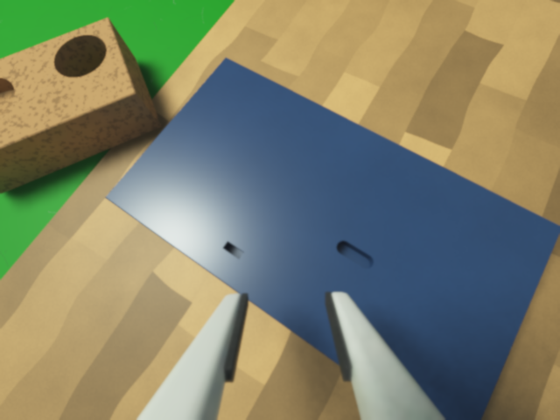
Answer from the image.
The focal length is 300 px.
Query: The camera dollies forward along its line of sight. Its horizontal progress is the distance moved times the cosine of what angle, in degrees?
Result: 72 degrees
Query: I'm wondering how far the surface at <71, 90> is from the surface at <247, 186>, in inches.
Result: 4.1 inches
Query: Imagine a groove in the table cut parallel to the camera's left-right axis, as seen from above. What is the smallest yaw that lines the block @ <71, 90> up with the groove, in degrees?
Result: 24 degrees
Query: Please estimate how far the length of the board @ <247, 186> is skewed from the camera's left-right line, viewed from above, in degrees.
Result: 34 degrees
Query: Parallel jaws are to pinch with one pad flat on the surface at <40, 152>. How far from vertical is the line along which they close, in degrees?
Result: 90 degrees
